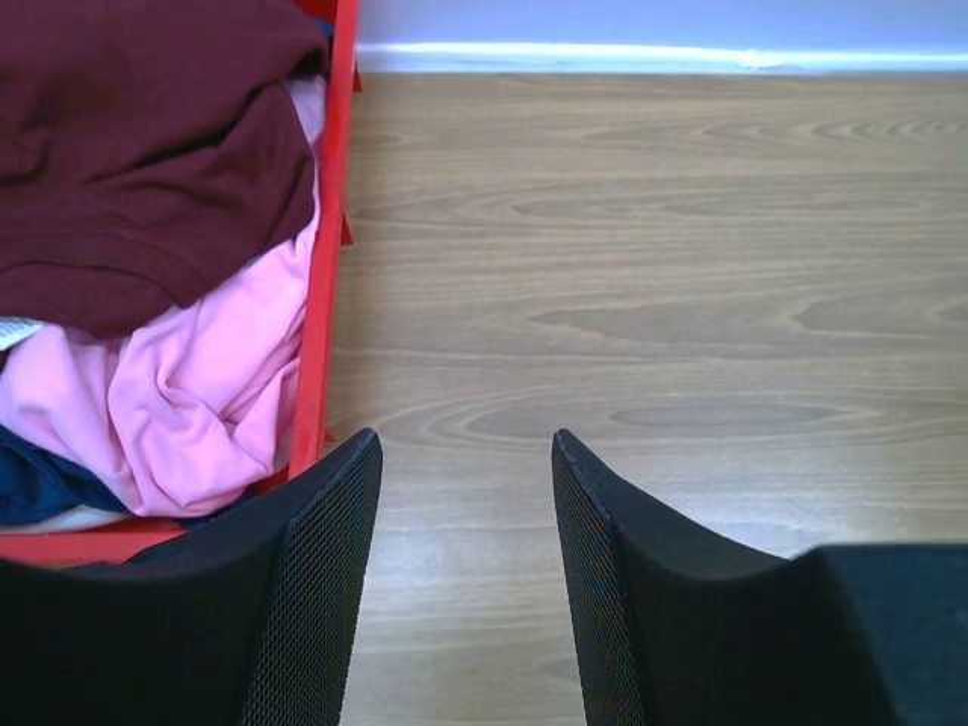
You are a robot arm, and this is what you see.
[request] In this wrist-cam shot, is the cloth near (176, 412) on the left or the right side of the fingers?
[reply] left
[request] How much more forward travel do the fingers need to be level with the cloth near (176, 412)? Report lengths in centimeters. Leave out the unit.
[reply] 10
